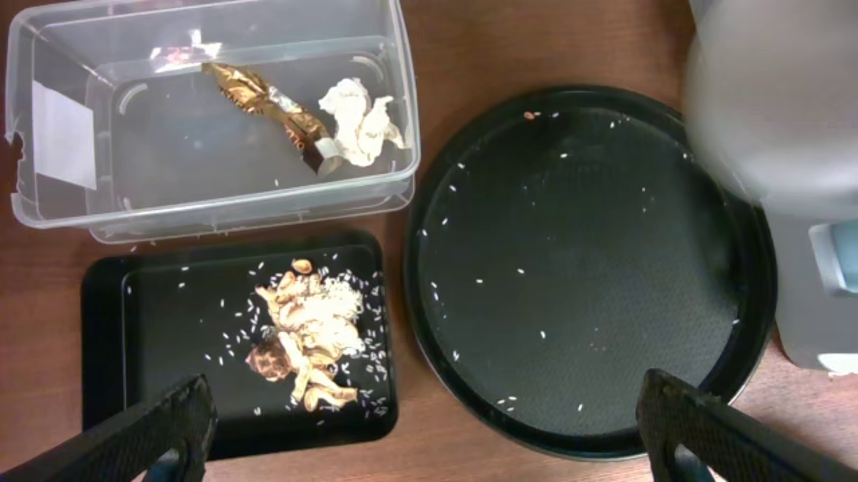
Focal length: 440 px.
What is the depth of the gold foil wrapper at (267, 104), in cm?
41.8
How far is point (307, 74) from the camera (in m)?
0.457
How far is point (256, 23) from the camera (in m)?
0.409
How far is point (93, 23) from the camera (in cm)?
37.4
